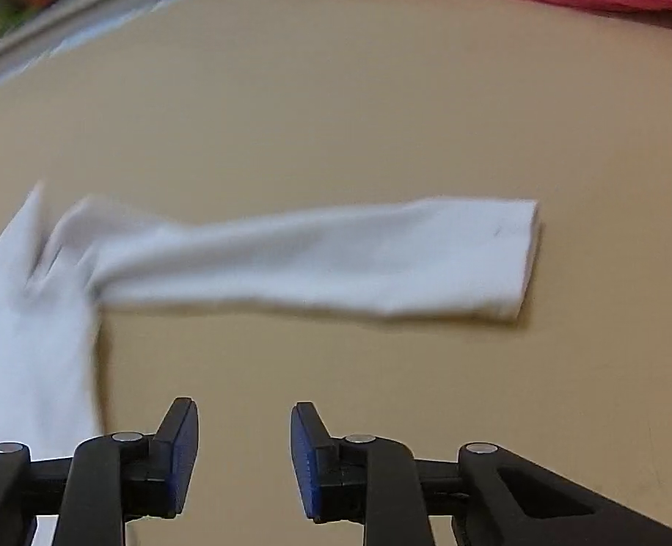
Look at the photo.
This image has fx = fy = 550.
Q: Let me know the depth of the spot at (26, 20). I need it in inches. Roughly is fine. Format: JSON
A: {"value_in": 72}
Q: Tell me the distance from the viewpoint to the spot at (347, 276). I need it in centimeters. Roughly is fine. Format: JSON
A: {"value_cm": 38}
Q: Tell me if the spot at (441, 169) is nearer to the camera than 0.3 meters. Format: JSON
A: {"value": false}
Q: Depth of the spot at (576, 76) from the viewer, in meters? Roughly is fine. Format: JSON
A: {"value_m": 0.54}
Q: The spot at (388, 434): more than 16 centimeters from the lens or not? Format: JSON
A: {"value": true}
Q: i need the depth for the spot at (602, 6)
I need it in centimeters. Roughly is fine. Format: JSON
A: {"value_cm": 64}
